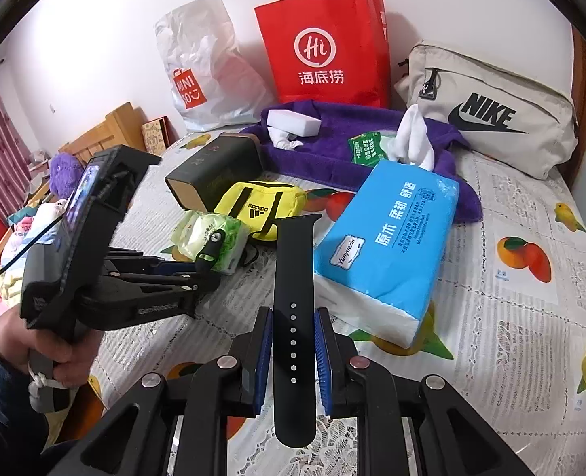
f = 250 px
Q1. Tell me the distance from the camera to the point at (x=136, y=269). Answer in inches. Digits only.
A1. 7.6

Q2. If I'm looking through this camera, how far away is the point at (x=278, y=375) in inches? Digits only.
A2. 4.1

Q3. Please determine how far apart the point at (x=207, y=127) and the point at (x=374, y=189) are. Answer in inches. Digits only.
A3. 19.6

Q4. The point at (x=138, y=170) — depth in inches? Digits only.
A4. 4.6

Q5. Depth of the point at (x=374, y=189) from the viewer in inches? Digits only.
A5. 8.2

